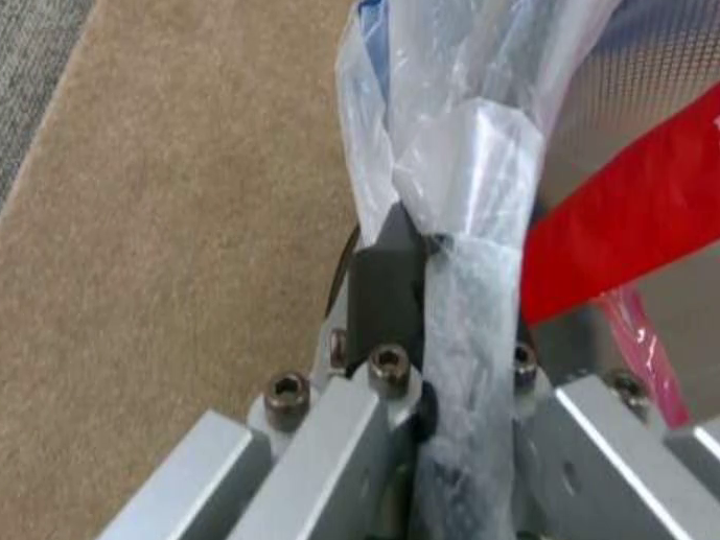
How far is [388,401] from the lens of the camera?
98mm

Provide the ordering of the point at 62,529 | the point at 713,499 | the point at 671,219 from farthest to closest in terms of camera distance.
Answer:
the point at 62,529 > the point at 671,219 > the point at 713,499

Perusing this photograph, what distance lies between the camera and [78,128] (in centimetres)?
44.9

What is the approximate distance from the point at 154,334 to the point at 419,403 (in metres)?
0.362

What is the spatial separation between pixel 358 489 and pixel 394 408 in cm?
1.7

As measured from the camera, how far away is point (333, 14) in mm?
564

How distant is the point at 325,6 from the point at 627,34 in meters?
0.429

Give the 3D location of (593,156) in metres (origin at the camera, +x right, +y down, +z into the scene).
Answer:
(0.104, -0.038, 0.222)

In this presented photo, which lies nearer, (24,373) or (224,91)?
(24,373)

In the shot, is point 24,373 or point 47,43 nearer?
point 24,373

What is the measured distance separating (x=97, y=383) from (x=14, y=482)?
0.070 meters

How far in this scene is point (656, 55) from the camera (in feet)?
0.621

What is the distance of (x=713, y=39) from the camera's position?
0.175 metres

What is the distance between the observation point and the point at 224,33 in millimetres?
525

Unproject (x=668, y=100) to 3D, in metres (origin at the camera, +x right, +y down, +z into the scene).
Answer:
(0.121, -0.050, 0.193)

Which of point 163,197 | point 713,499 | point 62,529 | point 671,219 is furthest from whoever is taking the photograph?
point 163,197

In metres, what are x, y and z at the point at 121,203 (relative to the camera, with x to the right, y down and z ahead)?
(-0.204, -0.043, 0.437)

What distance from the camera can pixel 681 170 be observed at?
0.591 feet

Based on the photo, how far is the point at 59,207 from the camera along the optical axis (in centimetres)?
42.1

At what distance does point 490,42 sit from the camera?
0.362 feet

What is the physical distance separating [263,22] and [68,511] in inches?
15.19

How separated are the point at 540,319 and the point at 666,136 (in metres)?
0.076

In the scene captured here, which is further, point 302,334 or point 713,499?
point 302,334
